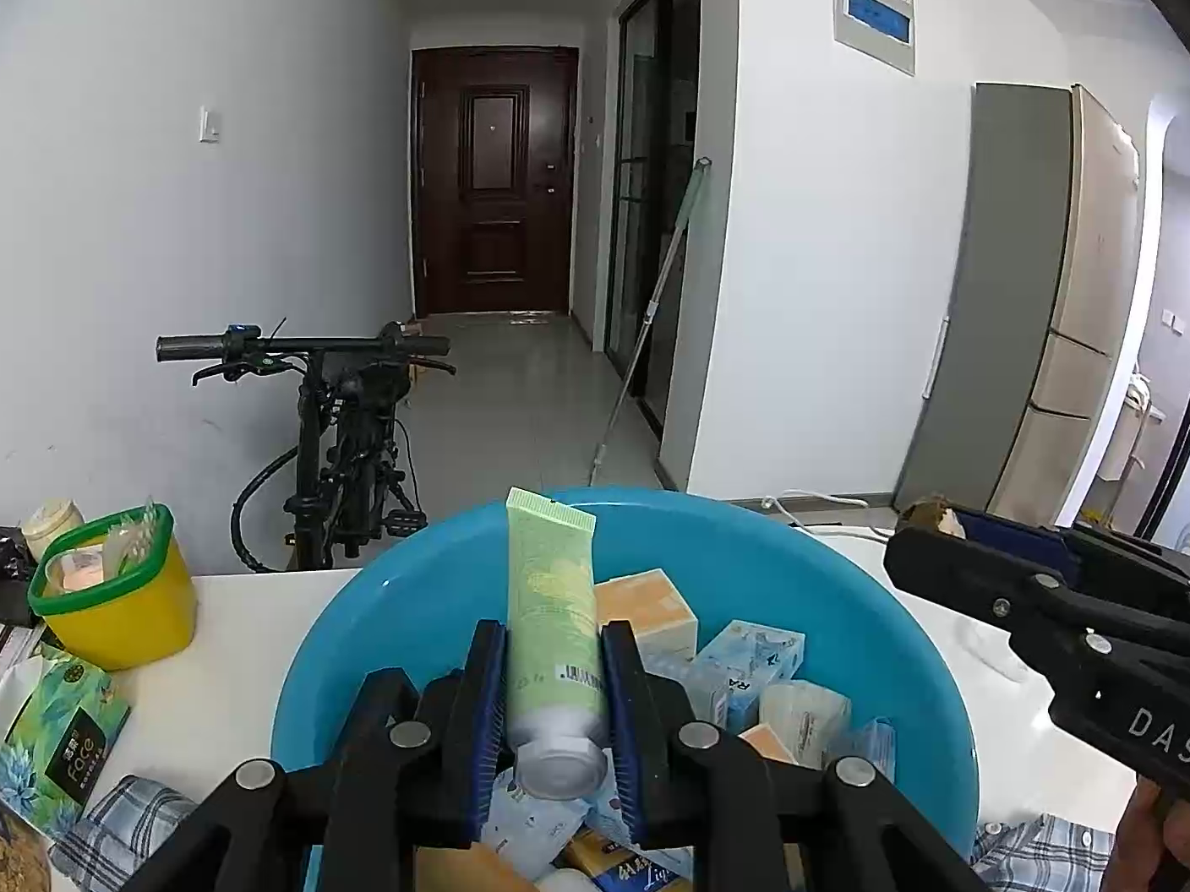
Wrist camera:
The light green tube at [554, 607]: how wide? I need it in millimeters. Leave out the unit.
20
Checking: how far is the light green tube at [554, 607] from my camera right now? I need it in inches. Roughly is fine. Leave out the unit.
5
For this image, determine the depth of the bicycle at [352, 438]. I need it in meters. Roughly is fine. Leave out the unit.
1.22
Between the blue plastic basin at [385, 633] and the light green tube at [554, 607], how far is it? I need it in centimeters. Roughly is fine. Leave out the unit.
18
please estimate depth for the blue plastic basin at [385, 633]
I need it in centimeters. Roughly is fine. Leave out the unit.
27
